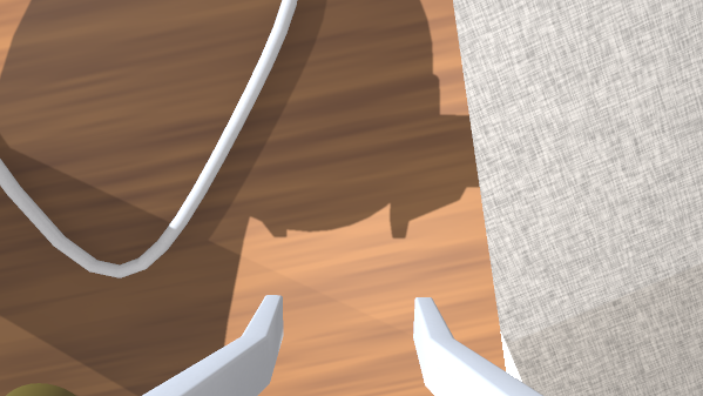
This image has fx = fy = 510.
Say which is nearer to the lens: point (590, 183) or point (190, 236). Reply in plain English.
Point (190, 236).

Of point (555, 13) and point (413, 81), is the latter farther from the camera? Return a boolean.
False

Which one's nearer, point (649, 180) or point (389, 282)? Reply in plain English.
Point (389, 282) is in front.

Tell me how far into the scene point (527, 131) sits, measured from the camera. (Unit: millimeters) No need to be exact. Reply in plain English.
Depth: 1034 mm.

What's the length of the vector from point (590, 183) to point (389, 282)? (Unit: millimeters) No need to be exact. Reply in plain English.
About 978 mm.

